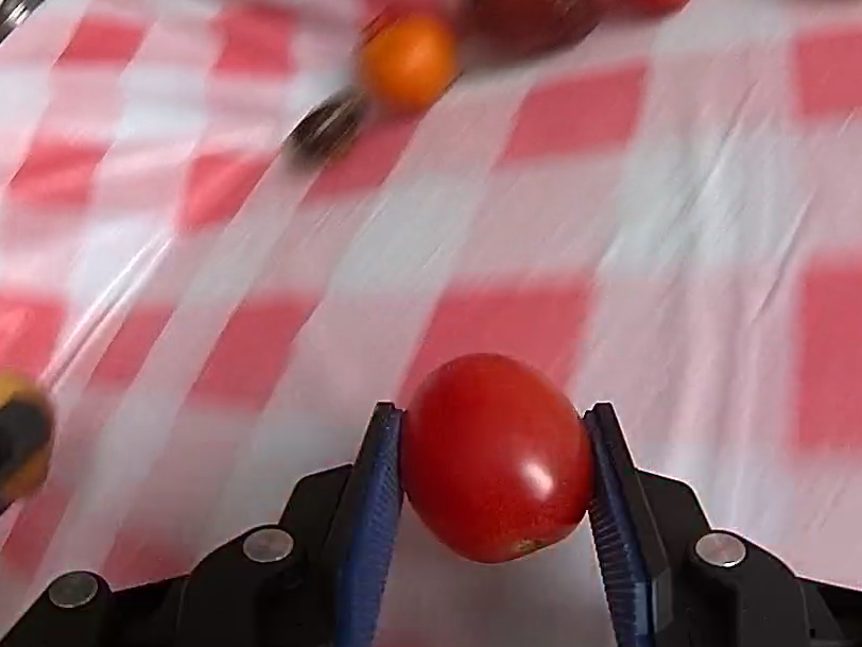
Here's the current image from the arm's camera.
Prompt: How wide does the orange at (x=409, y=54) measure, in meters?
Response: 0.048

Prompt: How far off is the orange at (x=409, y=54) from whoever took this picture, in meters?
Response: 0.290

